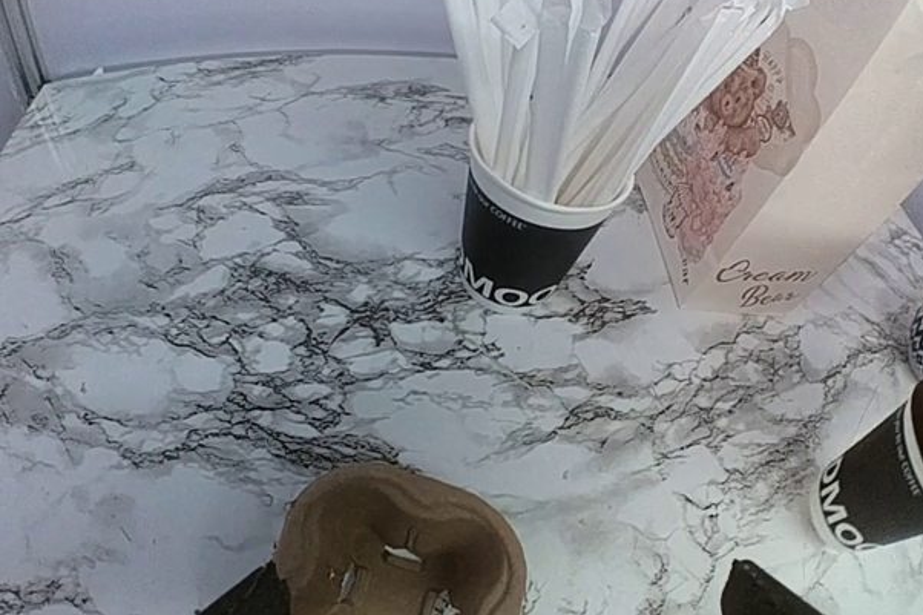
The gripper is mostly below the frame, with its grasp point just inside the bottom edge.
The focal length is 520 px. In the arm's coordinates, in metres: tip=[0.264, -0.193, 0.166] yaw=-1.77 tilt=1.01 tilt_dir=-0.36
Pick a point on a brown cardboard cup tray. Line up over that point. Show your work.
Brown cardboard cup tray: pixel (402, 583)
Spot straight below the gripper: (426, 613)
Offset right in the picture ~ -0.011 m
Offset up in the picture ~ 0.014 m
Picture right, in the arm's axes = (cos(yaw), sin(yaw)) = (cos(-1.77), sin(-1.77)) = (-0.198, -0.980)
Picture up, in the arm's axes = (-sin(yaw), cos(yaw)) = (0.980, -0.198)
Move = offset right * picture right + offset up * picture up = -0.011 * (-0.198, -0.980) + 0.014 * (0.980, -0.198) = (0.016, 0.008) m
Goal = tip + move = (0.264, -0.193) + (0.016, 0.008) = (0.280, -0.185) m
Length of the move = sqrt(0.016**2 + 0.008**2) = 0.018 m
Lined up already (within 0.02 m)? 0.018 < 0.02, so yes
